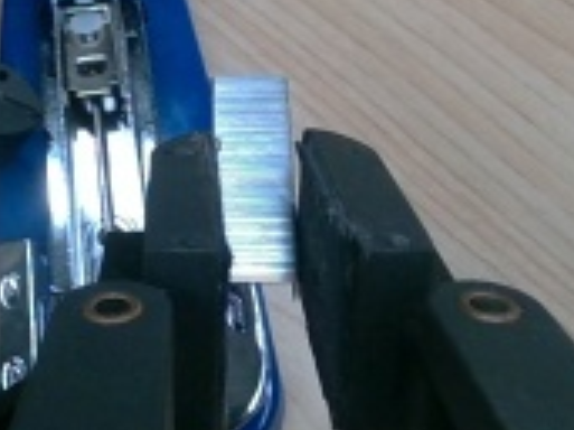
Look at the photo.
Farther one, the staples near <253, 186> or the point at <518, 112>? point at <518, 112>
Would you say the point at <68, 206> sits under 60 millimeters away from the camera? nope
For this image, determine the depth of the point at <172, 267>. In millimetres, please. 72
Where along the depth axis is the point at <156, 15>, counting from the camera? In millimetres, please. 182
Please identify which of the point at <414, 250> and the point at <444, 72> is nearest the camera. point at <414, 250>
